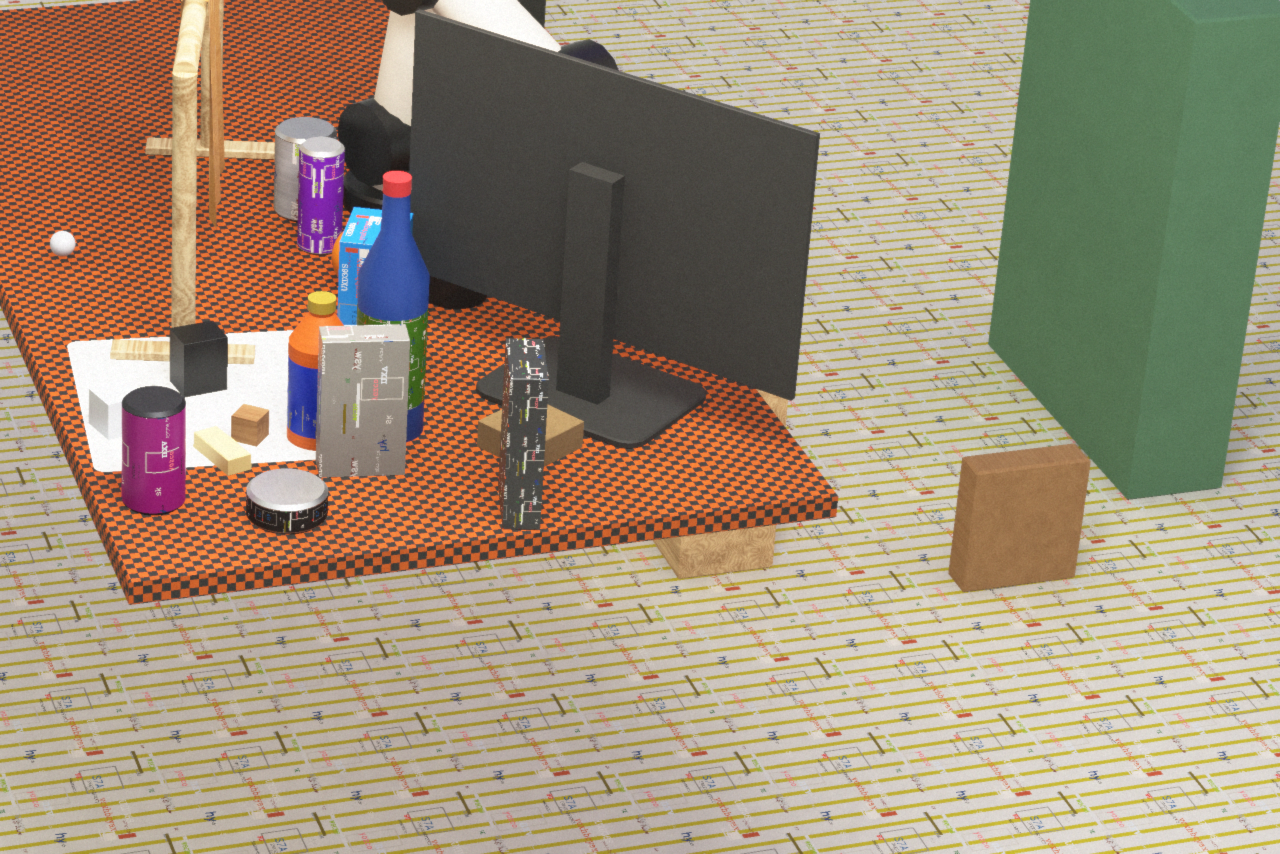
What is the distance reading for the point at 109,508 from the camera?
389.9 cm

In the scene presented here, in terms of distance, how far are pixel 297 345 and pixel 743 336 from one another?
0.478 m

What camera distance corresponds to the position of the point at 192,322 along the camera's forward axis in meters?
4.172

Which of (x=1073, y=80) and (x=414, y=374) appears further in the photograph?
(x=1073, y=80)

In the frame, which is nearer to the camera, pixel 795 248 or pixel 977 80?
pixel 795 248

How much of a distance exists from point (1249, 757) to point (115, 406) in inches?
73.19

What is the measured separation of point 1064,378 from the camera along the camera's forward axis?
5908 mm

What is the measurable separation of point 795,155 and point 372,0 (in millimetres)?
1380

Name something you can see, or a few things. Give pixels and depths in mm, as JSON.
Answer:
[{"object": "can", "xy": [287, 501], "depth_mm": 3865}, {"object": "box", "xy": [362, 400], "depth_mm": 3946}]

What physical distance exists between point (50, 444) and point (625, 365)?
1.705 meters

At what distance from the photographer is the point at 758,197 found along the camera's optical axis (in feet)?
12.962

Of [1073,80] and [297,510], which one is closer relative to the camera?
[297,510]

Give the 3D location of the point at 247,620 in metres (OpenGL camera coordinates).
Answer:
(-0.553, -0.273, -5.285)

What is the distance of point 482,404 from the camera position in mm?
4149

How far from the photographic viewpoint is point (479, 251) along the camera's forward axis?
418.6cm

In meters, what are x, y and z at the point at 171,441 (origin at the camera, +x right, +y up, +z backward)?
(-0.481, -0.015, -3.853)

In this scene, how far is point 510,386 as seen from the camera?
383.0 cm

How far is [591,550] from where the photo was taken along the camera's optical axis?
5.515 meters
